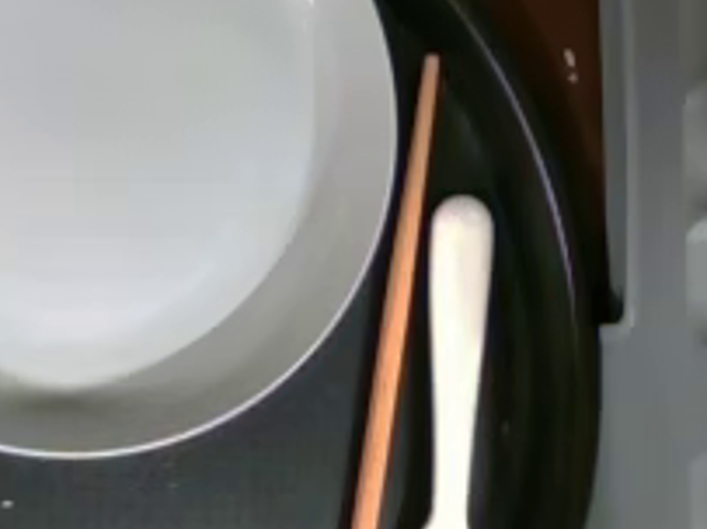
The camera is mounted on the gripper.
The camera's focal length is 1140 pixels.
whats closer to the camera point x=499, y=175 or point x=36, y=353 point x=36, y=353
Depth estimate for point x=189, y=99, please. roughly 33.7 centimetres
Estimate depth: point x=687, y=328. roughly 34.7 centimetres
